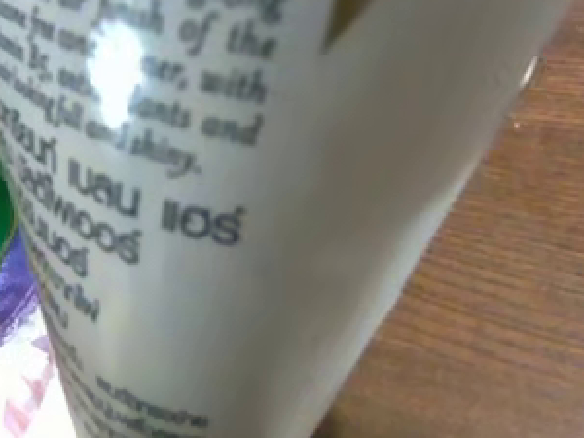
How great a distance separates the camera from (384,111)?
0.145 feet

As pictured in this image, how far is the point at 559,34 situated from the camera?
298mm

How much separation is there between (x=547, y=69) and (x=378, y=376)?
15.3 centimetres

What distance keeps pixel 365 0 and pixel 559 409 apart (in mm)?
279

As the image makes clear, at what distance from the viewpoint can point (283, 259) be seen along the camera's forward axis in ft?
0.155

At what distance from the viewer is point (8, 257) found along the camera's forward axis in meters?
0.283

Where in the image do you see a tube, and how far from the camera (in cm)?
(291, 102), 4.2 cm

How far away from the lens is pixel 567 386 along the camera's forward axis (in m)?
0.283

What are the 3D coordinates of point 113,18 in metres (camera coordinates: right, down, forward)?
(-0.012, -0.013, 0.040)

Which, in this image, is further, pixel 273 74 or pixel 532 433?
pixel 532 433

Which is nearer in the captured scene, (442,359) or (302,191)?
(302,191)

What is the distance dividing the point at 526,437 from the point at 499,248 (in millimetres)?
79

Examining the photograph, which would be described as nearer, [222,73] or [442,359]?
[222,73]

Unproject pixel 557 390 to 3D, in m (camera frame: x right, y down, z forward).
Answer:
(0.106, 0.070, 0.283)

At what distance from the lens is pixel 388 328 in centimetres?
30.1

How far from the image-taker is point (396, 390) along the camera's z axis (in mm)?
297

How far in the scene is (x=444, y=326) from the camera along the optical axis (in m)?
0.295
